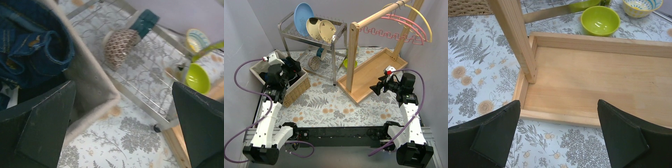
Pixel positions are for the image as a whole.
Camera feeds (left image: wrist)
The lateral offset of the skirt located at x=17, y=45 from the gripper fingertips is 0.16 m to the left.
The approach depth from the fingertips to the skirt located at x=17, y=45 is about 0.10 m.
